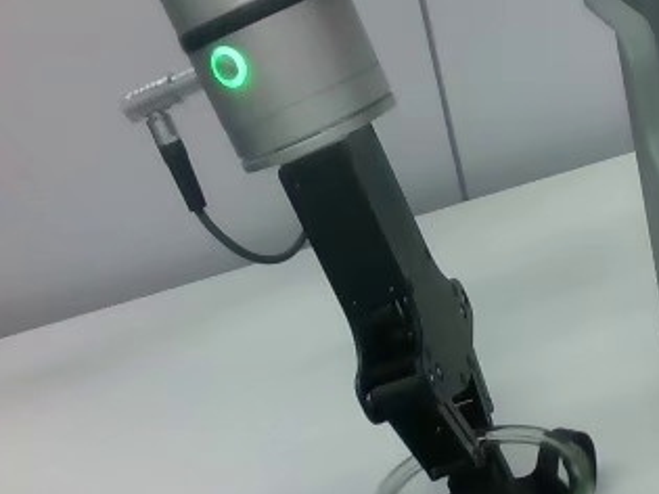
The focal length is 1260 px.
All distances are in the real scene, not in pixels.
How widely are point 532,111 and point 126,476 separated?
0.378 meters

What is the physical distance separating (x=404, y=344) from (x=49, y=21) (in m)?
0.430

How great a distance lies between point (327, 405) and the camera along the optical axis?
59.0cm

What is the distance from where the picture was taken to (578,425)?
519 millimetres

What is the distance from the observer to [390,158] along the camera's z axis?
2.704ft

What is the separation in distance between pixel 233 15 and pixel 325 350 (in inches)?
11.66

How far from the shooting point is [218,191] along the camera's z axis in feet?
2.665

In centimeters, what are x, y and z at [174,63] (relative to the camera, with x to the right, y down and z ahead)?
(-9.1, -10.8, 77.7)

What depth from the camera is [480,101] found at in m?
0.812

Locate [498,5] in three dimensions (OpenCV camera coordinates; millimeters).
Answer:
(105, -150, 791)

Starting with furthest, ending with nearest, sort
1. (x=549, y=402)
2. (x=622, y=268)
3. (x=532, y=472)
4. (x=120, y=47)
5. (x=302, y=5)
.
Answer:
1. (x=120, y=47)
2. (x=622, y=268)
3. (x=549, y=402)
4. (x=532, y=472)
5. (x=302, y=5)

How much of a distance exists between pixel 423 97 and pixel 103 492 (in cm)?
35.4

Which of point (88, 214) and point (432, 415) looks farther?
point (88, 214)

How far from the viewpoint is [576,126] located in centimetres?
82.4

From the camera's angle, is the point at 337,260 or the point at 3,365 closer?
the point at 337,260

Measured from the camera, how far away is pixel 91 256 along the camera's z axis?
816mm

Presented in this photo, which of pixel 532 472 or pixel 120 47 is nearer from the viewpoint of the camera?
pixel 532 472

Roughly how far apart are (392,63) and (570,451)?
1.358 ft

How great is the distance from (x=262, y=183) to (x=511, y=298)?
22.9 cm

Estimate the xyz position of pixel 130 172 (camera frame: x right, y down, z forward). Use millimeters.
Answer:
(-121, -45, 800)

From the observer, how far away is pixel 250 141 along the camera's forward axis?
389mm

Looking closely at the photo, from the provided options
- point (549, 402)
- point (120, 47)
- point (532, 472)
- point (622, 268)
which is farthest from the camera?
point (120, 47)

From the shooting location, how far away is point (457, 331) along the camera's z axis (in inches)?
17.37
